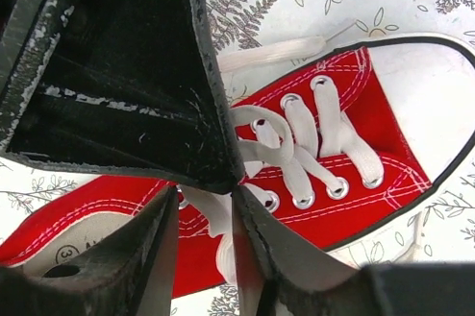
find the forward offset of the shoe from the fingertips along the gripper's pointing direction
1) 0.041 metres 2) 0.075 metres
1
lateral offset of the shoe from the gripper fingers?
1) right: 0.070 metres 2) left: 0.070 metres
1
